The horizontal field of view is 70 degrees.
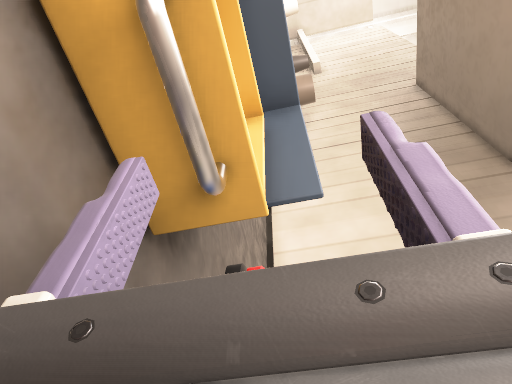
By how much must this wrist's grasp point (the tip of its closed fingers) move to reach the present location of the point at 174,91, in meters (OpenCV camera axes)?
(-0.036, -0.031, 0.015)

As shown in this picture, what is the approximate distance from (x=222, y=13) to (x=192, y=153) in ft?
0.696

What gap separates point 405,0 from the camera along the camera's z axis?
9.802 ft

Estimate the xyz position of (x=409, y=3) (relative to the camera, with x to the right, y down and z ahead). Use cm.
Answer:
(126.9, -155.8, 299.9)

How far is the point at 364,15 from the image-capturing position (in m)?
2.695

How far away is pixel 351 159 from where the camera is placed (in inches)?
44.13

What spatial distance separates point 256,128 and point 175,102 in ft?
0.655

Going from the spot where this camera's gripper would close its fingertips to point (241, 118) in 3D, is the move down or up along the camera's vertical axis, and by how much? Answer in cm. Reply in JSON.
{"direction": "up", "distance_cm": 2.7}

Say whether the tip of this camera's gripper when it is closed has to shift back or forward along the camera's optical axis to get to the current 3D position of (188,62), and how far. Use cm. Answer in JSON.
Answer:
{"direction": "forward", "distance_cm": 3.9}

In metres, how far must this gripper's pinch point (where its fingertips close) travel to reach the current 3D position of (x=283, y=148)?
0.200

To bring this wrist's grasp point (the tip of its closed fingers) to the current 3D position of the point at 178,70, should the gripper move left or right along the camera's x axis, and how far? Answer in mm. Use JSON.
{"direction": "left", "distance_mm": 34}

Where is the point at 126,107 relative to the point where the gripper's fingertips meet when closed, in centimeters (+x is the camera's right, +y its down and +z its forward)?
(-7.2, -3.3, 5.3)

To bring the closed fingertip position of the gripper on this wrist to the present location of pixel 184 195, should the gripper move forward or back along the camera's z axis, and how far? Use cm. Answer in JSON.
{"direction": "forward", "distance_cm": 8.5}

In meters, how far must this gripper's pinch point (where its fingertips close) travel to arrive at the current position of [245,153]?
0.068

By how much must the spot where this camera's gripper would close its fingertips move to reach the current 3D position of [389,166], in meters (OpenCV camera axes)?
(0.042, 0.007, -0.042)

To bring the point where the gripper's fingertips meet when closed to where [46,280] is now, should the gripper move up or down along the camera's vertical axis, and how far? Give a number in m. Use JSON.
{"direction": "down", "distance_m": 0.039}

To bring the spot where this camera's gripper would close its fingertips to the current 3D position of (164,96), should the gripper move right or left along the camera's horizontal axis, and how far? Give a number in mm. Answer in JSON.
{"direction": "left", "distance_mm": 49}

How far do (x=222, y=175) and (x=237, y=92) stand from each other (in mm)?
48

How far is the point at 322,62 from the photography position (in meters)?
2.088

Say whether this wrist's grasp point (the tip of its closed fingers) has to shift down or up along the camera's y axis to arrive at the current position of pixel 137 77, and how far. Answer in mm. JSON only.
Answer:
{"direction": "up", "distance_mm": 47}
